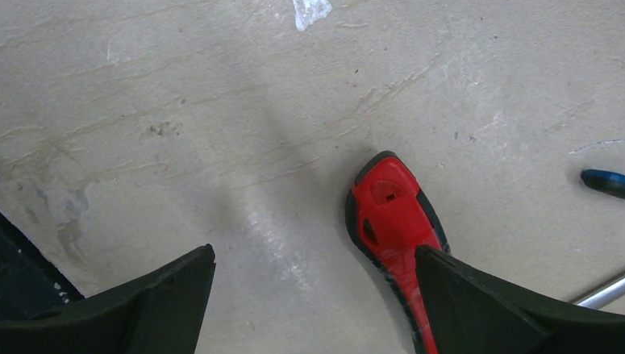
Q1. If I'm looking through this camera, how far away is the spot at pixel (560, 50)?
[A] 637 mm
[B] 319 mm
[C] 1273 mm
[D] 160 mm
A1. D

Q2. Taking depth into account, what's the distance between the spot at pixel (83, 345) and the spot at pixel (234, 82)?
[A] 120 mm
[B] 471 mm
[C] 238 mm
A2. A

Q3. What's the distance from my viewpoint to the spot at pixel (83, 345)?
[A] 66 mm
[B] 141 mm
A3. A

